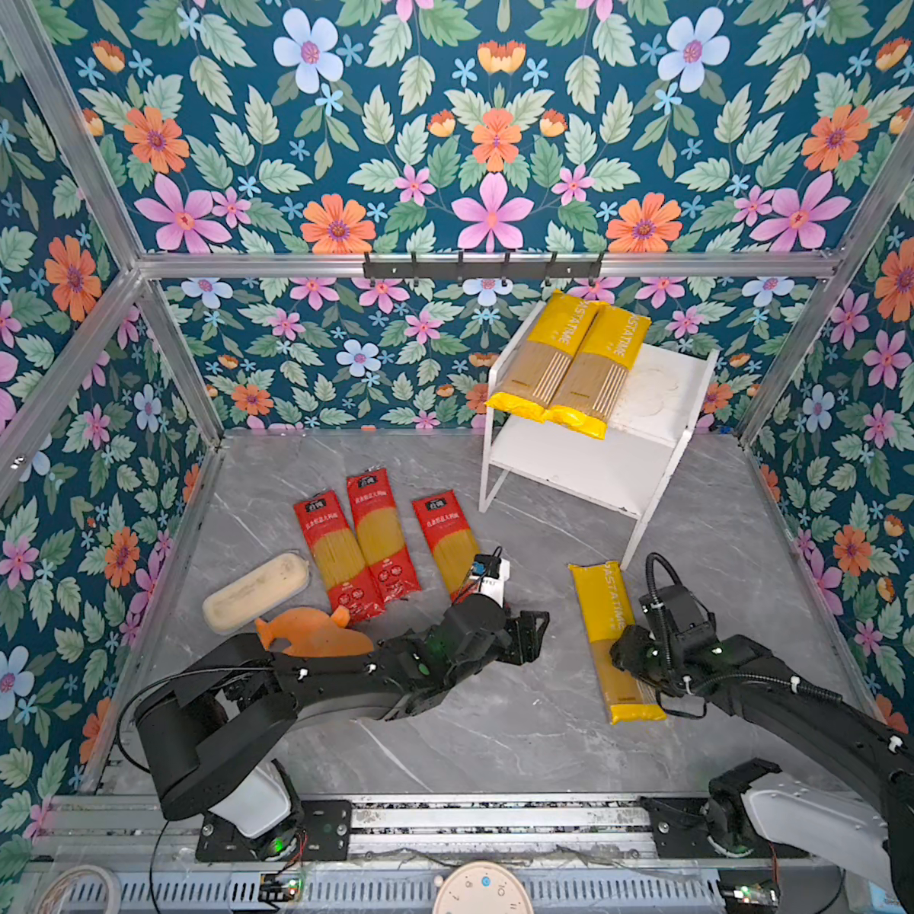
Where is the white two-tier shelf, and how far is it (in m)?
(649, 434), 0.775 m
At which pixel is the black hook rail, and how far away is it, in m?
(460, 270), 0.927 m
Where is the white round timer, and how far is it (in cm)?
(483, 886), 69.5 cm
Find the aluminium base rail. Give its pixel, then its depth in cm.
(398, 826), 77.1 cm
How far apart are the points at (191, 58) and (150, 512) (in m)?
0.722
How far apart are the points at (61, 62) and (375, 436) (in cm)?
75.8
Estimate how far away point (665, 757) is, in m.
0.822
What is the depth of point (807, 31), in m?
0.711
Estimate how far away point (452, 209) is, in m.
0.893
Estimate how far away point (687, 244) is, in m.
0.931
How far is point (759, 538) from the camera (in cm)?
106.2
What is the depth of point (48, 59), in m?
0.729
